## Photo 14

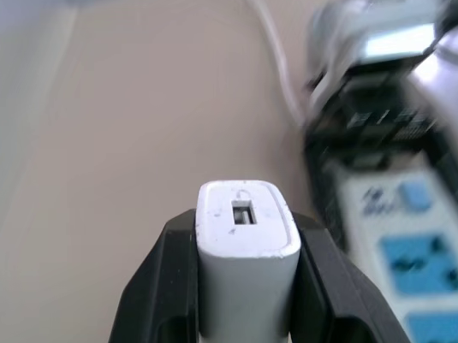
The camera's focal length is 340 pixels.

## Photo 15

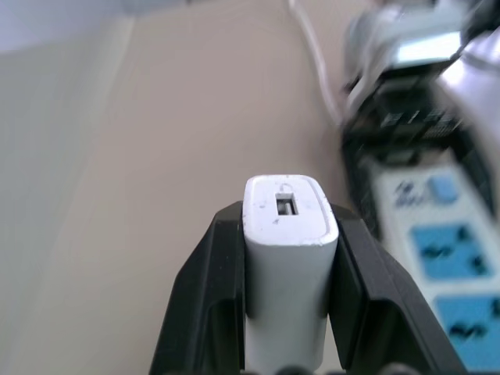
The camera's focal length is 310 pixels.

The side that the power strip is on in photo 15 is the right.
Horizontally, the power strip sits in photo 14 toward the right.
